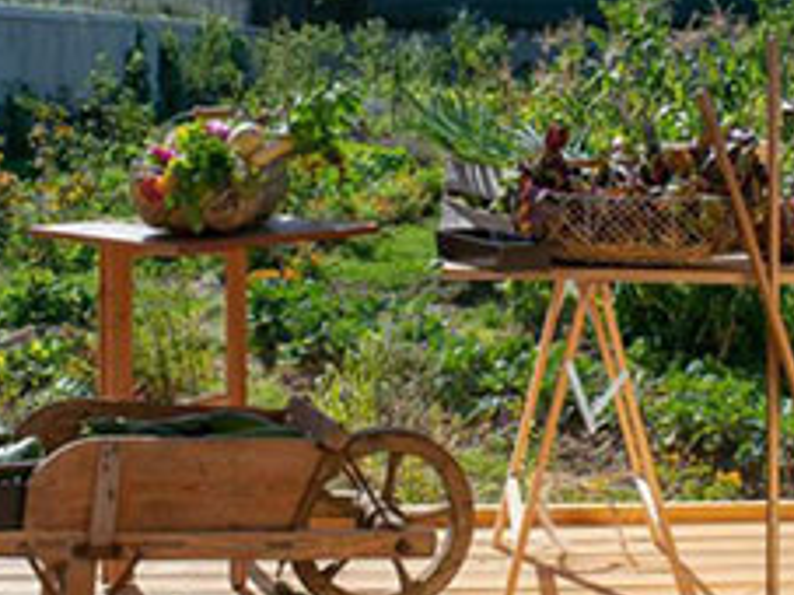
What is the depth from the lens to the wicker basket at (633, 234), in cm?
326.0
